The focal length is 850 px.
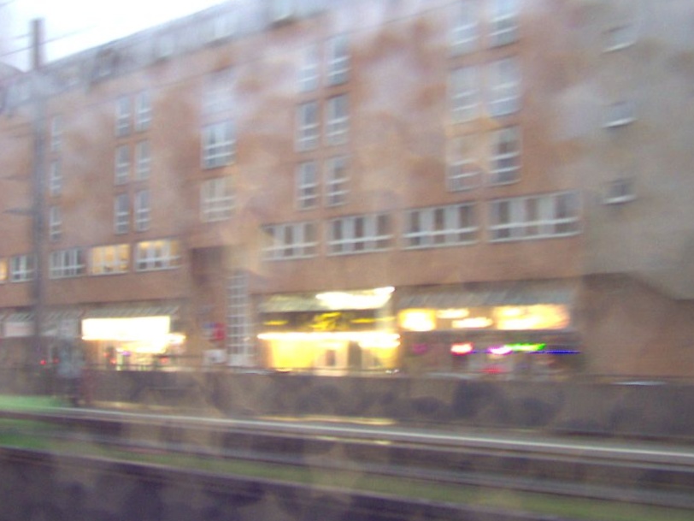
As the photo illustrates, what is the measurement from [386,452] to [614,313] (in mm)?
23880

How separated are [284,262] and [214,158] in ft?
27.3

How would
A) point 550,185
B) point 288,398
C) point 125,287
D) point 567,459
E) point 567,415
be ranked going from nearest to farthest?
1. point 567,459
2. point 567,415
3. point 288,398
4. point 550,185
5. point 125,287

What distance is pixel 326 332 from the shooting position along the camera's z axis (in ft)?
128

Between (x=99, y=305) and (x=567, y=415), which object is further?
(x=99, y=305)

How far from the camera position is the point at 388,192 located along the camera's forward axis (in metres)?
38.6

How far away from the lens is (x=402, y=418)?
594 inches

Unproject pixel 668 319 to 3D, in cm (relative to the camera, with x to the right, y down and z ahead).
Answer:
(1128, 213, 3302)

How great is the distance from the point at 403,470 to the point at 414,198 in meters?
27.0

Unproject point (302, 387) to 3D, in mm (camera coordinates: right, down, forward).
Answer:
(-846, 2359, 16225)

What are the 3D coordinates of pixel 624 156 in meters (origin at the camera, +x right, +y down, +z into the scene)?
(9.65, -3.54, 33.07)

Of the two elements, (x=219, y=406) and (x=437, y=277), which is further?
(x=437, y=277)

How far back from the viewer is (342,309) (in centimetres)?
3997

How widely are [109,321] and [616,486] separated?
3986 centimetres

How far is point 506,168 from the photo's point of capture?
3821 cm

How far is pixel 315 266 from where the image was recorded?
1586 inches

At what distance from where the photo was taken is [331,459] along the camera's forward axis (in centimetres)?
1225

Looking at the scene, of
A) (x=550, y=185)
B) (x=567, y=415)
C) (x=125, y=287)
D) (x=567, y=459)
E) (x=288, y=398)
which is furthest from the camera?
(x=125, y=287)

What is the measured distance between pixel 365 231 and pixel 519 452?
32.9 m

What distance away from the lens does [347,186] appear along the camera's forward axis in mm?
42345

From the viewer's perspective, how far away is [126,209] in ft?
164

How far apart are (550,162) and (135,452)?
1003 inches

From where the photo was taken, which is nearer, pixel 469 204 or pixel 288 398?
pixel 288 398
